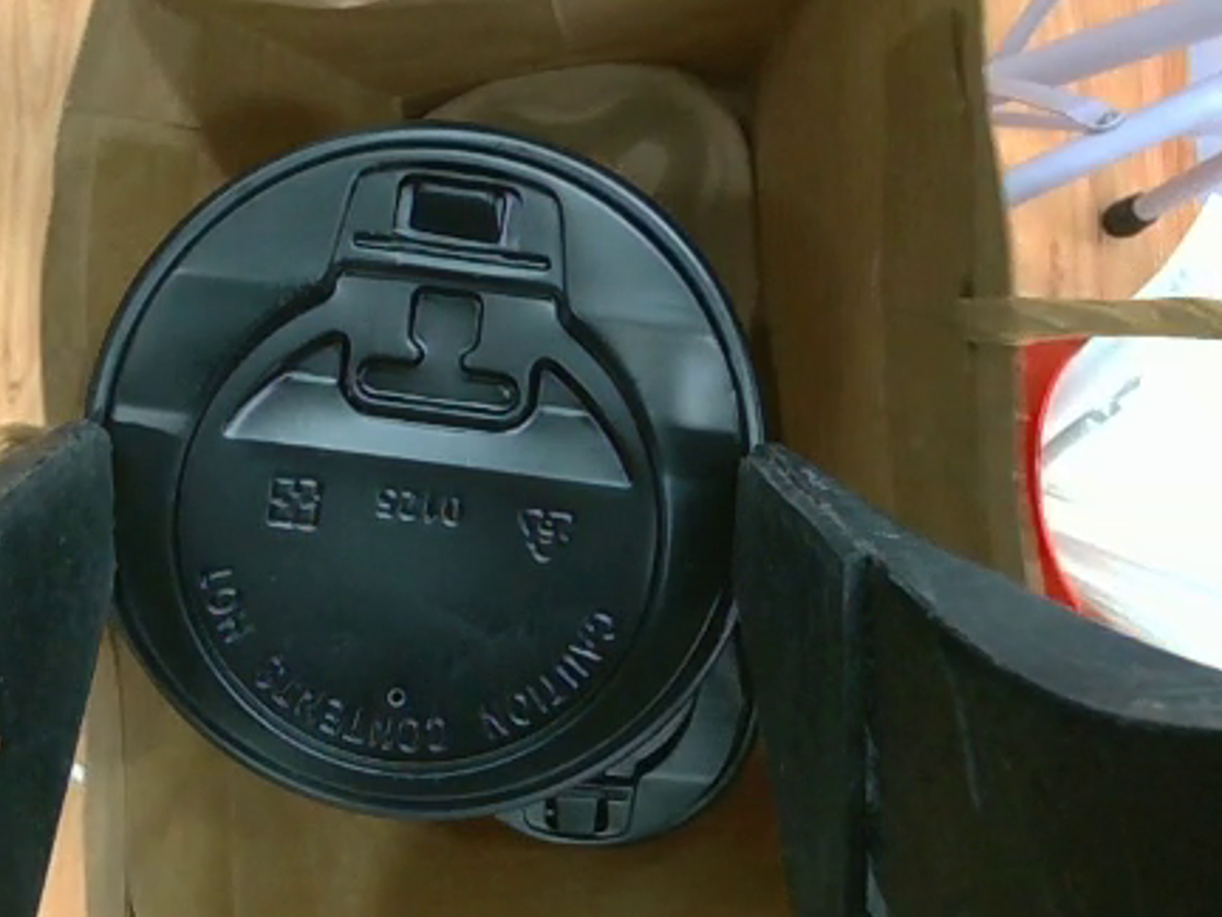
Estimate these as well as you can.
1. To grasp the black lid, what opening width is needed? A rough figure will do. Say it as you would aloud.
seventy-six millimetres
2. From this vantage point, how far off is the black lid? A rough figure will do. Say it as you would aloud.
one hundred forty-two millimetres
